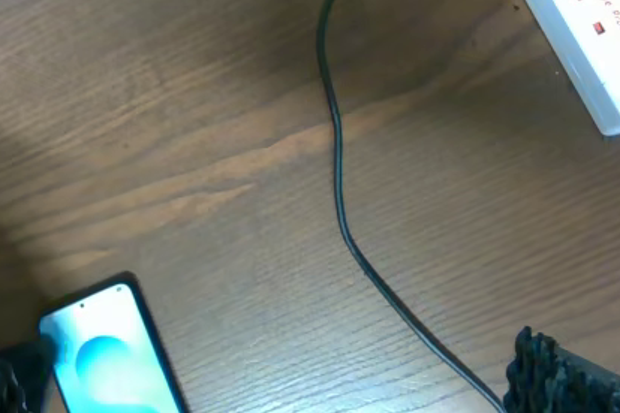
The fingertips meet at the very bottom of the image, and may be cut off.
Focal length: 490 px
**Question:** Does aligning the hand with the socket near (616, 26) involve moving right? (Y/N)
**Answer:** Y.

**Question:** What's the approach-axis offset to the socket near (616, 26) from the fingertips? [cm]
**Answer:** 21.3 cm.

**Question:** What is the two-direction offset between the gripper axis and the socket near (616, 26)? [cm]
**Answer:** 19.7 cm right and 6.1 cm up.

